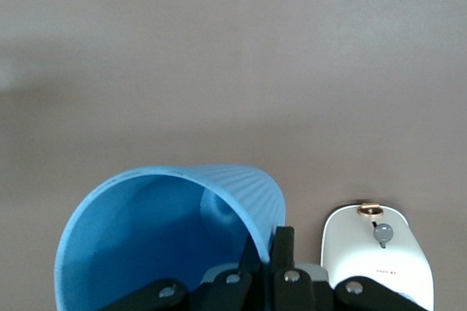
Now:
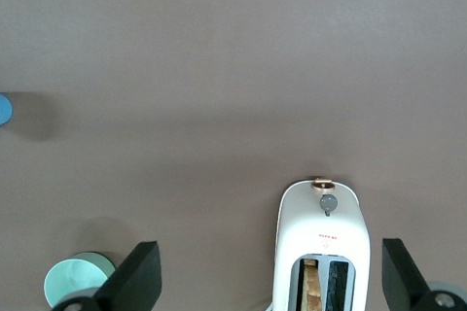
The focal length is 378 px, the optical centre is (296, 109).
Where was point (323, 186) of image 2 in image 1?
[370, 211]
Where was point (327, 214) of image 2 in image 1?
[383, 246]
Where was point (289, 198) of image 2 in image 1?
[334, 227]
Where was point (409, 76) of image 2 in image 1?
[456, 86]
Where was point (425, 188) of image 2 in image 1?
out of view
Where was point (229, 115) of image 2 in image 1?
[262, 139]
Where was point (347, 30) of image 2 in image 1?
[386, 40]
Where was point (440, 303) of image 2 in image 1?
on the gripper
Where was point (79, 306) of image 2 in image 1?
on the gripper
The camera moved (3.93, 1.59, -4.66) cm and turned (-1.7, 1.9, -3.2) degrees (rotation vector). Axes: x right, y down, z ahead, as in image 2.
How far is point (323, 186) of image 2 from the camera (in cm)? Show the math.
Match in image 1: (370, 211)
Lens distortion: small
Without the rotation = (370, 211) rotated by (1.7, -1.9, 3.2) degrees = (351, 202)
Disparity in x = 351 − 323 = 28 px
Pixels from centre = 351 − 296 = 55 px
Depth = (focal length × move right − pixels from centre × move ahead) ÷ disparity = (378 × 3.93 − 55 × (-4.66)) ÷ 28 = (1485.54 − (-256.3)) ÷ 28 = 1741.84 ÷ 28 = 62.2 cm
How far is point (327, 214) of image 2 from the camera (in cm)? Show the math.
Match in image 1: (383, 246)
Lens distortion: small
Without the rotation = (383, 246) rotated by (1.7, -1.9, 3.2) degrees = (362, 237)
Disparity in x = 362 − 327 = 35 px
Pixels from centre = 362 − 296 = 66 px
Depth = (focal length × move right − pixels from centre × move ahead) ÷ disparity = (378 × 3.93 − 66 × (-4.66)) ÷ 35 = (1485.54 − (-307.56)) ÷ 35 = 1793.1 ÷ 35 = 51.2 cm
